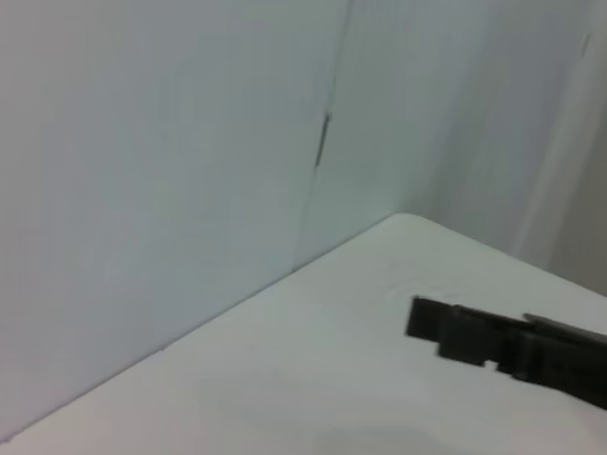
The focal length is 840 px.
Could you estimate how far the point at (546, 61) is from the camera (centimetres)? 107.5 centimeters
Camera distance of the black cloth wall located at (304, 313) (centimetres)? can't see any black cloth wall
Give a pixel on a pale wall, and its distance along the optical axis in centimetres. (163, 65), 46.4 centimeters
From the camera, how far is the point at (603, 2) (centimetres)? 117.3 centimeters
